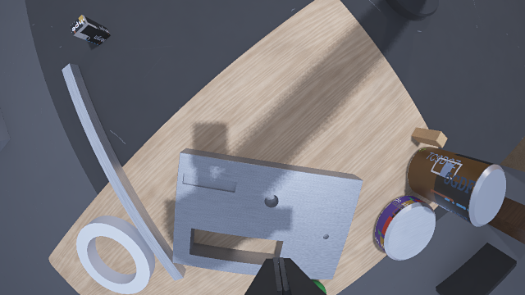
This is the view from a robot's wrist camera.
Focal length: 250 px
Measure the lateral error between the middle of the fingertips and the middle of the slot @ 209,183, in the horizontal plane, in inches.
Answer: 2 in.
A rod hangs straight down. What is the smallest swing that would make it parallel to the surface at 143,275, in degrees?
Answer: 90 deg.
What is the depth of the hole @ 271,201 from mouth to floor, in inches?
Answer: 1 in.
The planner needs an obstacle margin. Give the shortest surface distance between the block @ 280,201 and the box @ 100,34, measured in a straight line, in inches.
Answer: 7 in.
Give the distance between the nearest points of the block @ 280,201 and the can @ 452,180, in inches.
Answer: 3 in.
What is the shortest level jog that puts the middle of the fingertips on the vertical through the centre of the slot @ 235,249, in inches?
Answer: 3 in.
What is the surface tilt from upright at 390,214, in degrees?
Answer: 1 deg.
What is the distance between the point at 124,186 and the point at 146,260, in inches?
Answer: 4 in.
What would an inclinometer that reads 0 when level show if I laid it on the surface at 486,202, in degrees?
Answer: 0 deg.
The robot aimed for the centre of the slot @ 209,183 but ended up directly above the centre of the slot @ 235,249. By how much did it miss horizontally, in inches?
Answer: 3 in.
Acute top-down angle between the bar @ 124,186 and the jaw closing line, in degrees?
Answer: 63 deg.
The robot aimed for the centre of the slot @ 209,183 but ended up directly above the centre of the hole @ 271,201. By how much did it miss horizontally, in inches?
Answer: 3 in.
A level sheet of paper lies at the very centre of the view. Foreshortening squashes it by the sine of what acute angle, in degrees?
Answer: 80 deg.
